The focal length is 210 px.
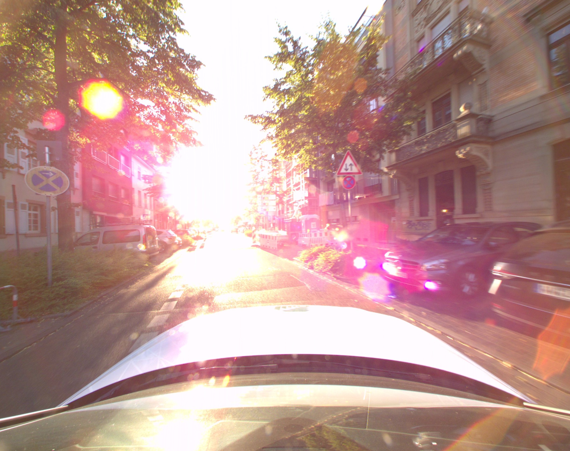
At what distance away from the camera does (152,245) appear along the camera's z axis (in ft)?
32.9

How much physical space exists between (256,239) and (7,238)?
13.1 metres

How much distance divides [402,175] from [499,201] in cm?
424

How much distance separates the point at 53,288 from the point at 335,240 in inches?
527

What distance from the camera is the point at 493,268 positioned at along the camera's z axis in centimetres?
275

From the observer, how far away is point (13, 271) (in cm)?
500

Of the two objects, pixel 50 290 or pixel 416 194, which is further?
pixel 416 194

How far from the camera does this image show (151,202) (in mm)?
31359

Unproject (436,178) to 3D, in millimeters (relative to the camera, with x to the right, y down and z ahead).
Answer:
(9214, -2791, 13317)

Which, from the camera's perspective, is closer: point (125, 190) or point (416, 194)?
point (416, 194)

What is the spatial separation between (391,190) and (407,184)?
51.3 inches

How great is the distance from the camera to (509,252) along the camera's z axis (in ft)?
8.91

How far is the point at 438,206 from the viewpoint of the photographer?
11.0 metres

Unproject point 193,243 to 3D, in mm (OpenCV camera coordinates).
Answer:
(-9596, 1896, 21370)

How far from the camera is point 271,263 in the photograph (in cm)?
889

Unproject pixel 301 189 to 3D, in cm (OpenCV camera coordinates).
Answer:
(135, -364, 2291)

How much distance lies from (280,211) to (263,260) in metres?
30.0

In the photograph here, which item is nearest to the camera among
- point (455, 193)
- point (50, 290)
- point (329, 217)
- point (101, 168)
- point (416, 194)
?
point (50, 290)

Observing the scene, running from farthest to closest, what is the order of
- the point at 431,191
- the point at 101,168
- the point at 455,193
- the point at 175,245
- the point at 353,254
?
the point at 175,245 > the point at 431,191 > the point at 455,193 > the point at 101,168 > the point at 353,254

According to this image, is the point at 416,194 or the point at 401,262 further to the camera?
the point at 416,194

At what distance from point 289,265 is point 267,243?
6604mm

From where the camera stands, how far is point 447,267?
4.10 metres

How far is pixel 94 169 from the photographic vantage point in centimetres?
868
